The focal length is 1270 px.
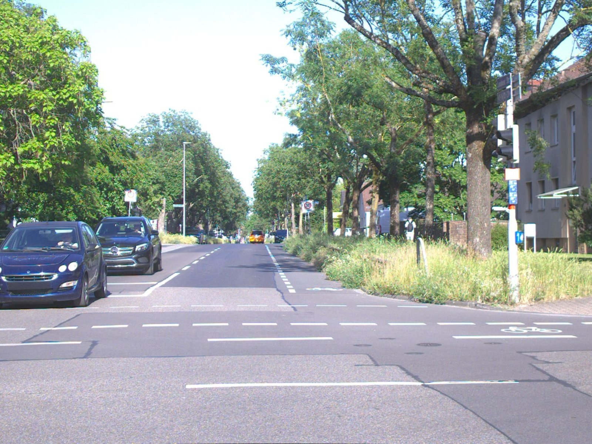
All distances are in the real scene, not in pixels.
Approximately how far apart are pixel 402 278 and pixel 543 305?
3.93 meters

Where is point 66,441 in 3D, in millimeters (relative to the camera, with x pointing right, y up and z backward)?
(-1547, -1470, -8515)

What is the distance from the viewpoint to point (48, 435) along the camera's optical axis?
8641mm

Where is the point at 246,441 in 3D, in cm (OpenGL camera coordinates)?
(-33, -146, -853)

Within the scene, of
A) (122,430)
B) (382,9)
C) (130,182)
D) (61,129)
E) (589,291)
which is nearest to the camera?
(122,430)

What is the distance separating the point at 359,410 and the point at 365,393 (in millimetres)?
918

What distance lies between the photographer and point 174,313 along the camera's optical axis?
1907cm

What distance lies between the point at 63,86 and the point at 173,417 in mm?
33364

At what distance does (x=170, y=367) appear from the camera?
12425 mm

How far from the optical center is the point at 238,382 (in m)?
11.5

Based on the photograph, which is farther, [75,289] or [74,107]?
[74,107]

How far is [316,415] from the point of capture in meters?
9.53

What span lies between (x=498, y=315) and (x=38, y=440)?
11899 mm

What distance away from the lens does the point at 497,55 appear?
28088 mm

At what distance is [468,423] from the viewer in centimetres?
925

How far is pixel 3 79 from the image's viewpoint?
40439 mm

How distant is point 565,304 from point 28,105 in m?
26.6

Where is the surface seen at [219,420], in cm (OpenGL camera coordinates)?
(-55, -143, -922)

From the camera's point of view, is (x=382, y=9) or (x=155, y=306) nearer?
(x=155, y=306)

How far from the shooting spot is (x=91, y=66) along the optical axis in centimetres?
4529

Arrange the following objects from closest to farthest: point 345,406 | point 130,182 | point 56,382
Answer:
point 345,406 < point 56,382 < point 130,182

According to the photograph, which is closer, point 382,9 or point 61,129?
point 382,9

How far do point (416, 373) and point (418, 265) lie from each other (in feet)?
41.1
